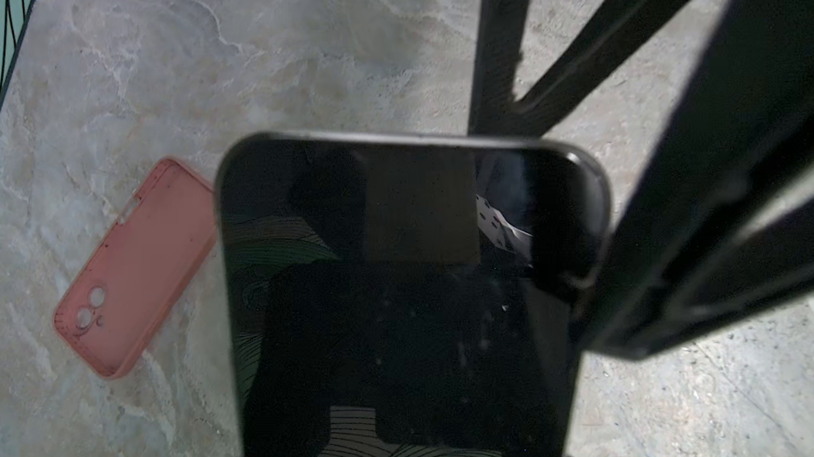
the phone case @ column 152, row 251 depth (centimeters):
30
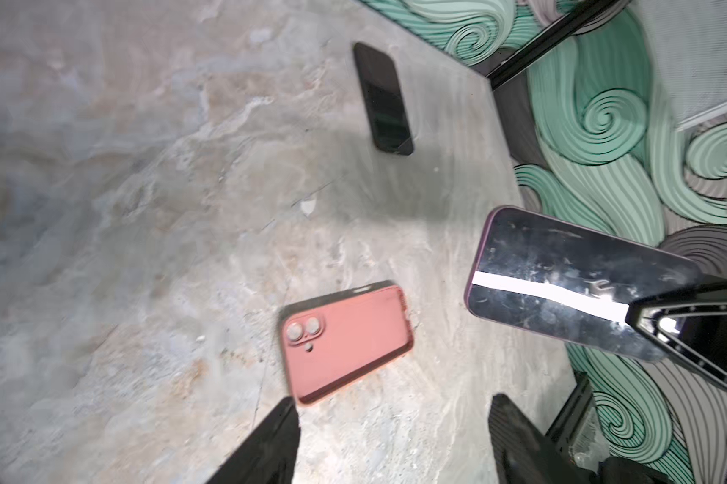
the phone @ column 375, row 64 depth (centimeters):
41
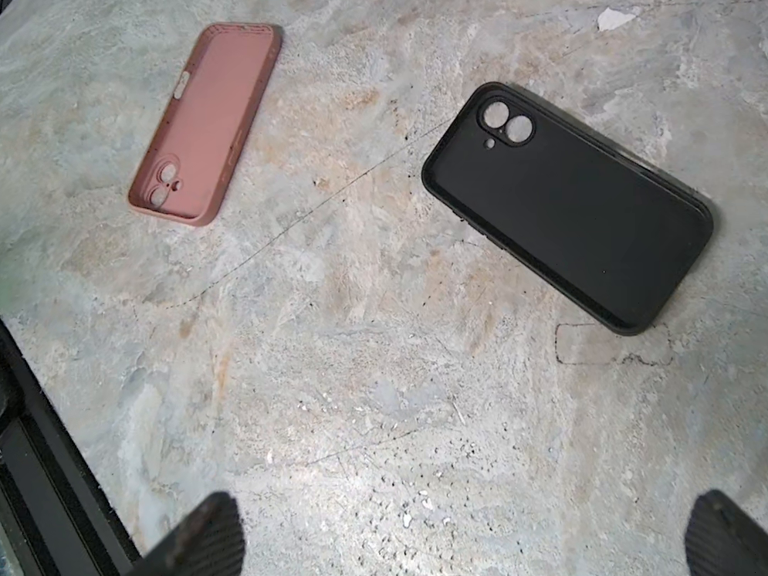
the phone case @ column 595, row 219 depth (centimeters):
28
